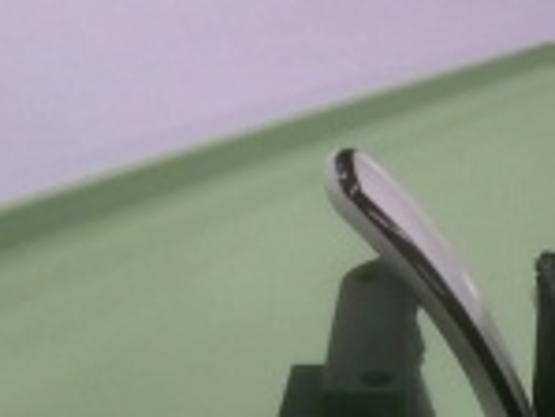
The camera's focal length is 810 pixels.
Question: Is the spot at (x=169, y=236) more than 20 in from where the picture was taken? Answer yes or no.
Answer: no

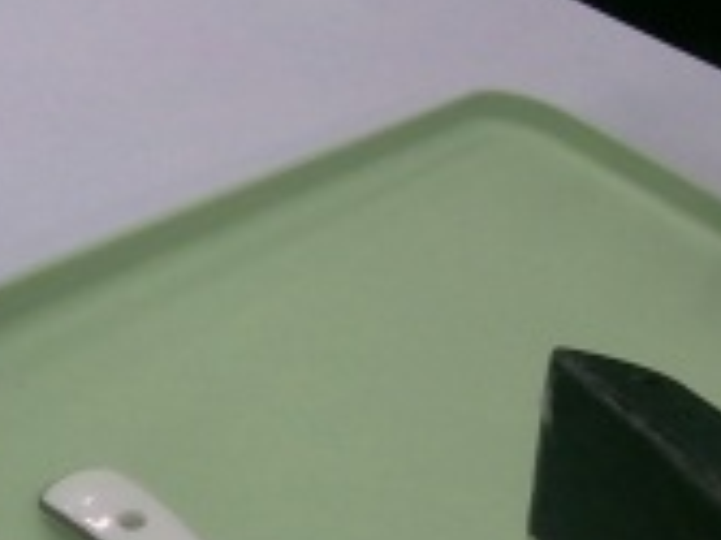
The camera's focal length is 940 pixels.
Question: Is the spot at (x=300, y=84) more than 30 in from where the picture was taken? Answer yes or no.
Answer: no

